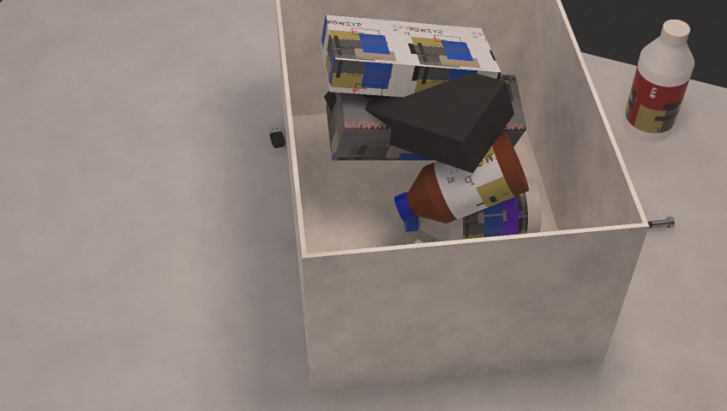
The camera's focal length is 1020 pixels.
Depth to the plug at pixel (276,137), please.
125.1 cm
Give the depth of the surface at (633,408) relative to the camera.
101.6 cm
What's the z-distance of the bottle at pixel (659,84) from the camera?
118.9 cm
